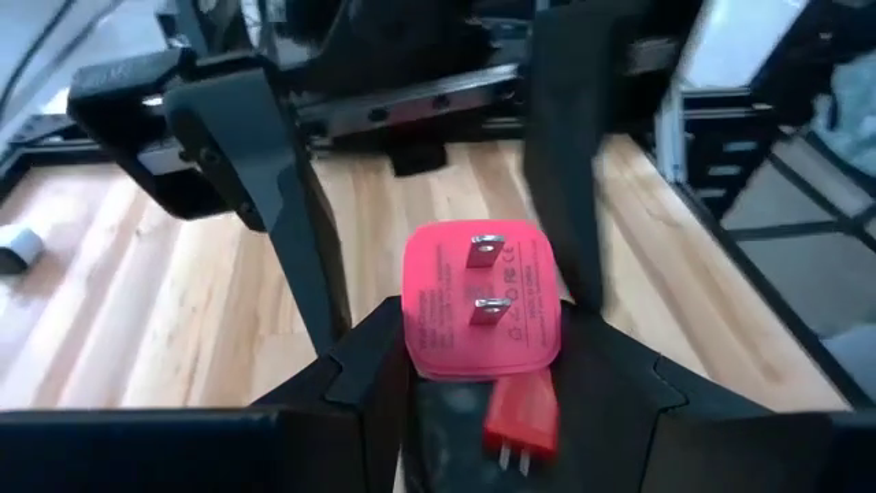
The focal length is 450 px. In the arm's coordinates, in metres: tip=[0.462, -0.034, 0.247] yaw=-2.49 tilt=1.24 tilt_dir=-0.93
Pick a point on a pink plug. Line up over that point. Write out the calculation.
Pink plug: at (482, 301)
Going straight down, the gripper lands at: (481, 327)
Error right in the picture ≈ -0.001 m
Error up in the picture ≈ -0.010 m (measured in the arm's xy plane; from this camera angle, the point appears above the landing spot)
Picture right, in the arm's axes = (cos(yaw), sin(yaw)) = (cos(-2.49), sin(-2.49)) = (-0.795, -0.606)
Picture up, in the arm's axes = (-sin(yaw), cos(yaw)) = (0.606, -0.795)
Move = error right · picture right + error up · picture up = -0.001 · (-0.795, -0.606) + (-0.010) · (0.606, -0.795) = (-0.005, 0.009) m
Goal = tip + move = (0.462, -0.034) + (-0.005, 0.009) = (0.457, -0.025) m
Distance to move = √((-0.005)² + 0.009²) = 0.010 m
Lined up to begin with (within 0.02 m)? 0.010 < 0.02, so yes
